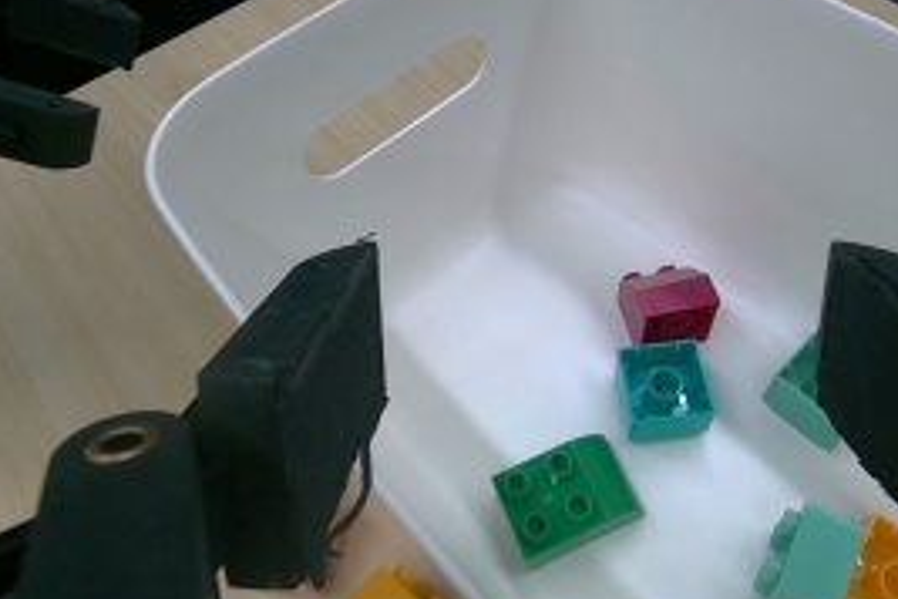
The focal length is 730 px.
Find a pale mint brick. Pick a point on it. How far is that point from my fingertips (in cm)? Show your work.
Where the fingertips would meet: pixel (594, 284), depth ≈ 11.2 cm
Pale mint brick: pixel (808, 567), depth ≈ 22.7 cm
Forward = object depth - fingertip depth = 22.7 - 11.2 = 11.5 cm
Right of the fingertips ≈ 7.6 cm
Down from the fingertips ≈ 9.5 cm
Total distance = √(forward² + right² + down²) = √(11.5² + 7.6² + 9.5²) = 16.7 cm
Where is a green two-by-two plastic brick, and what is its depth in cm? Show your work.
Position in the image: (566, 496)
Edges: (510, 524), (620, 473)
Size in pixels = √((620 - 510)² + (524 - 473)²) = 121 px
Real size ≈ 4.4 cm
Distance from the camera = focal length × real size / size in pixels = 730 × 4.4 / 121 = 26.5 cm
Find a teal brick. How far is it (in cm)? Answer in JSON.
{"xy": [664, 388], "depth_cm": 28.7}
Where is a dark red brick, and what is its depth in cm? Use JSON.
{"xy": [667, 304], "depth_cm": 28.6}
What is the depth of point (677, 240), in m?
0.33
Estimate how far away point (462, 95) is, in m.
0.29
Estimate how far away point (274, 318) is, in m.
0.08
